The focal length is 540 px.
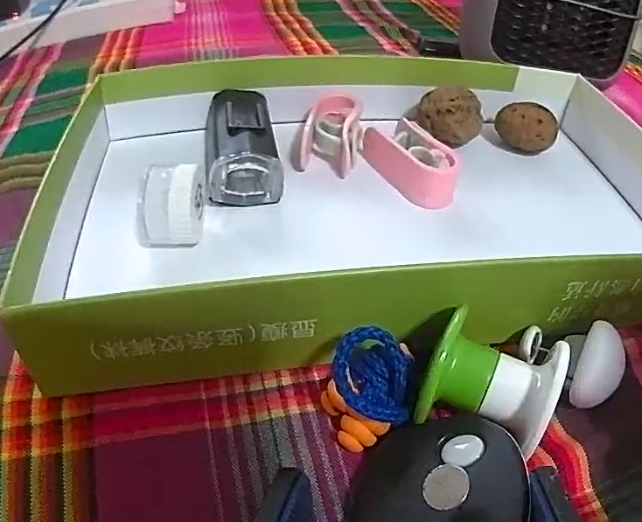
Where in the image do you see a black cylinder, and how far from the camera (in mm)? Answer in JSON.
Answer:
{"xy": [241, 156], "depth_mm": 189}

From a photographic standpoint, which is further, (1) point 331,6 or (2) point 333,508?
(1) point 331,6

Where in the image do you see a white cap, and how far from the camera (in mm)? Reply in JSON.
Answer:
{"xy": [167, 205], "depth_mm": 167}

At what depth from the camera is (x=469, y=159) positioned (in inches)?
9.26

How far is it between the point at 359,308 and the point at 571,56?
25.2 cm

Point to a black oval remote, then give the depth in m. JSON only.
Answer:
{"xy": [438, 519], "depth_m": 0.099}

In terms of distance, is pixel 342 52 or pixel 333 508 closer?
pixel 333 508

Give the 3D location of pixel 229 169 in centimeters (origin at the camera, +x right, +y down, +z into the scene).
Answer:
(-3.3, -3.3, 19.1)

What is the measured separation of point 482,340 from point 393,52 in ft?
0.824

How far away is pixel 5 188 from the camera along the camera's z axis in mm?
216

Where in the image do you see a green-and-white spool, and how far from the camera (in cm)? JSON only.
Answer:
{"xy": [491, 379], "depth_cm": 12.0}

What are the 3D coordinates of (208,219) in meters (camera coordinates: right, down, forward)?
(-0.042, -0.016, 0.196)

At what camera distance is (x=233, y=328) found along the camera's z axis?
0.130m

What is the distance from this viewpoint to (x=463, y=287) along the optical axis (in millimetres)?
134

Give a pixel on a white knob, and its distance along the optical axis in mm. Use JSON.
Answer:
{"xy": [596, 362], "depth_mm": 126}

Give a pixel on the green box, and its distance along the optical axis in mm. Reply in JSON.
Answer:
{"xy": [206, 353], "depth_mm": 135}

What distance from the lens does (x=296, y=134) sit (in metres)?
0.243

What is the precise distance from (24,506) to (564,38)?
0.344 m

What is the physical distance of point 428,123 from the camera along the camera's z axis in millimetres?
234

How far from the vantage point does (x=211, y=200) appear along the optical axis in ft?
0.665

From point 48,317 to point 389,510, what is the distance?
90 mm

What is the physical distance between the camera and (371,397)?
12.0cm
